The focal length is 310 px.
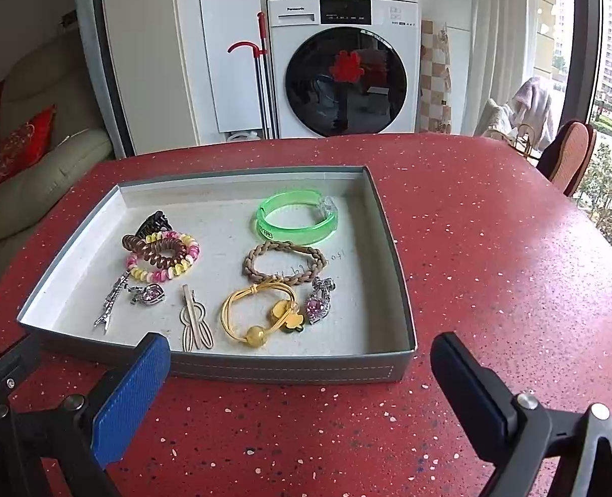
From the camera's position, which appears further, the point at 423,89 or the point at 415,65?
the point at 423,89

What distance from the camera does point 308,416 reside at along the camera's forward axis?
15.8 centimetres

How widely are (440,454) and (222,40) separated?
134.3cm

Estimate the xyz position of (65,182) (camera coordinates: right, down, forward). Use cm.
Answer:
(-70.8, -19.4, 69.3)

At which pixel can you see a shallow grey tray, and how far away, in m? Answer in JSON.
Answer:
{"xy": [288, 370], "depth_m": 0.157}

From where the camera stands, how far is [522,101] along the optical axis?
64.2cm

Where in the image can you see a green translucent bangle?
(295,219)

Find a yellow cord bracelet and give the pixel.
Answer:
(257, 312)

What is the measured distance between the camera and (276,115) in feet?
3.733

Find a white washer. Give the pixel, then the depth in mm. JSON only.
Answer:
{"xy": [343, 71], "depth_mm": 1073}

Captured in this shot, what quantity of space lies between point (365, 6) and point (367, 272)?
1.156 m

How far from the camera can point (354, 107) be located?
46.31 inches

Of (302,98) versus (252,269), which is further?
(302,98)

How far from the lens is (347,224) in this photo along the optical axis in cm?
28.4

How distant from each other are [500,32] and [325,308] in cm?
120.5

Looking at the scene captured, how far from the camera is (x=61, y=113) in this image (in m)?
0.985

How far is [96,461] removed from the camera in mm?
41

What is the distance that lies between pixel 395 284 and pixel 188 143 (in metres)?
0.996

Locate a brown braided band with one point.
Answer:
(285, 263)

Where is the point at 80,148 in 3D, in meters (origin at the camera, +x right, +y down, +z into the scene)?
(-0.751, -0.335, 0.790)

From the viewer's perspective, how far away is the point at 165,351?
98 mm

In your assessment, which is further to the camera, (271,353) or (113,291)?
(113,291)
